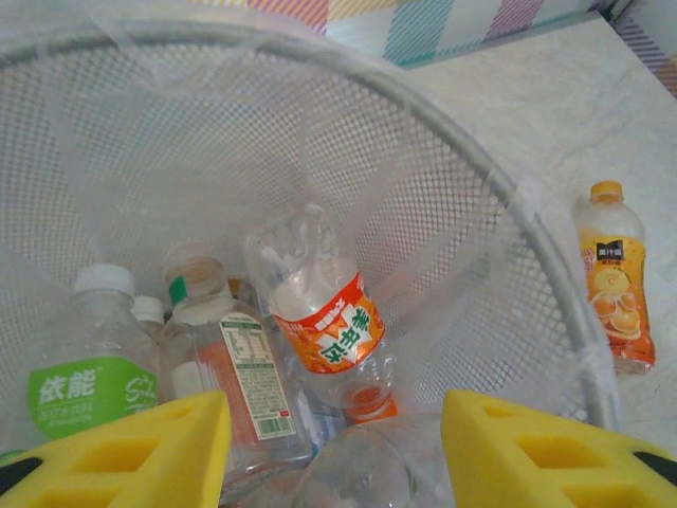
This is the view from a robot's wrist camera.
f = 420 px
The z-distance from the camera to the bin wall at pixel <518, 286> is 139 mm.
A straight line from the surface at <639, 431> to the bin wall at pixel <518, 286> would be 385 mm long.
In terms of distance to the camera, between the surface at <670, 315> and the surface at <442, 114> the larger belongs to the surface at <670, 315>.
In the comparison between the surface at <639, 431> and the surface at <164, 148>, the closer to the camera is the surface at <164, 148>.
